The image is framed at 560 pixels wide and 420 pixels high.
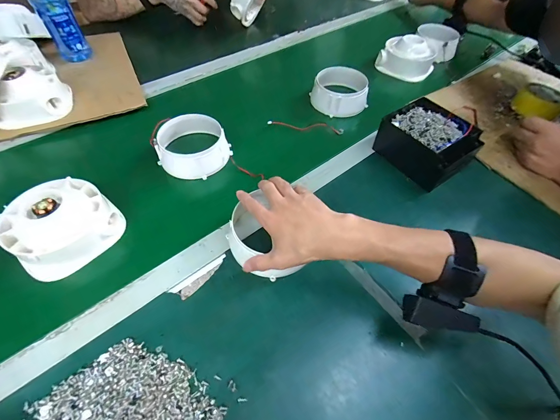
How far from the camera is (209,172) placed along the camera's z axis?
1.641 ft

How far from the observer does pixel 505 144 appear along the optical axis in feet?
1.835

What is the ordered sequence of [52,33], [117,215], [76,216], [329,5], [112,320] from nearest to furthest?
[112,320]
[76,216]
[117,215]
[52,33]
[329,5]

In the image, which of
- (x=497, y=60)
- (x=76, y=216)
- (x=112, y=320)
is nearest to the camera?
(x=112, y=320)

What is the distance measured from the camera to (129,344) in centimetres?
32.8

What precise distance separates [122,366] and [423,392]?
33.7 cm

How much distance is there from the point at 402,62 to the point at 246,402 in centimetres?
81.3

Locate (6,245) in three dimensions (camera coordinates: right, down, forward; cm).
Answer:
(-35.1, 4.5, 36.1)

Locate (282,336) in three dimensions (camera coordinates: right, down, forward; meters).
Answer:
(0.003, 0.156, 0.346)

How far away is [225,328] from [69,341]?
18.1cm

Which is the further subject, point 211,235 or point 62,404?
point 211,235

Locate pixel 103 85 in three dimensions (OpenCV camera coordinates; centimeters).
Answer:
(-40.4, -28.5, 64.3)

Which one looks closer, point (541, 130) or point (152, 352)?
point (152, 352)

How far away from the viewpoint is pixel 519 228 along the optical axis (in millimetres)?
465

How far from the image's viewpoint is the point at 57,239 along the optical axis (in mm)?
380

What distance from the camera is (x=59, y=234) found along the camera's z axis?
15.00 inches

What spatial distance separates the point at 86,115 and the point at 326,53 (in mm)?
1373

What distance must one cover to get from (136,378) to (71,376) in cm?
7.3

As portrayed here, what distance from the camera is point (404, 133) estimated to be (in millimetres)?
480

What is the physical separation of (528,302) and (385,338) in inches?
5.95

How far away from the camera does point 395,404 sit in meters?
0.308

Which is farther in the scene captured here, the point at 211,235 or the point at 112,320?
the point at 211,235

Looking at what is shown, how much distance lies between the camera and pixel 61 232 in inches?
15.05
